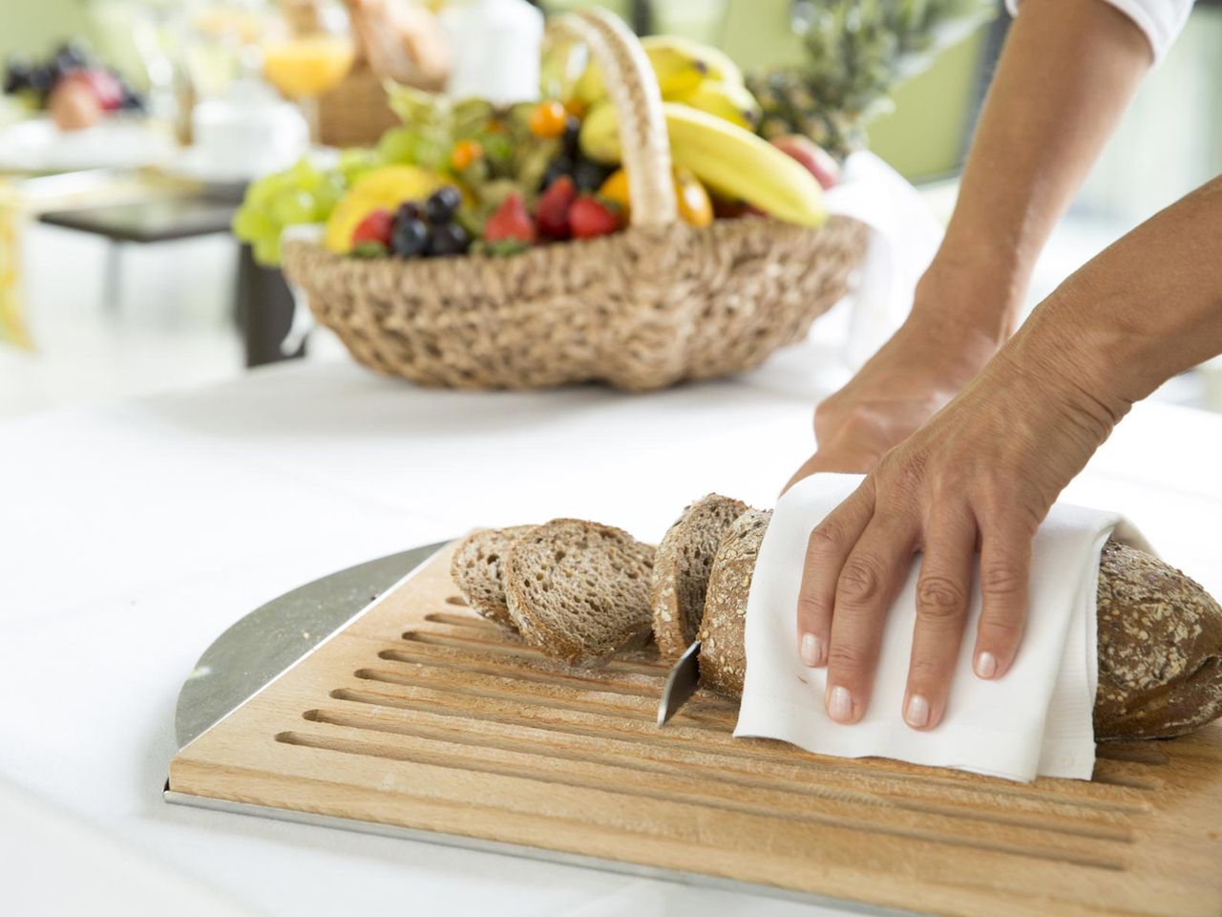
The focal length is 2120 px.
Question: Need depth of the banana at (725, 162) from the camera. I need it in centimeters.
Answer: 141 centimetres.

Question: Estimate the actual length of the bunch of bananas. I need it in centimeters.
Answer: 19 centimetres.

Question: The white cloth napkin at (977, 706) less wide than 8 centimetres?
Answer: Nope.

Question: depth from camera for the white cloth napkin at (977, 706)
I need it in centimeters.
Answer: 89 centimetres.

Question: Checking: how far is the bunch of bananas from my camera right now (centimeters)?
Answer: 141 centimetres.

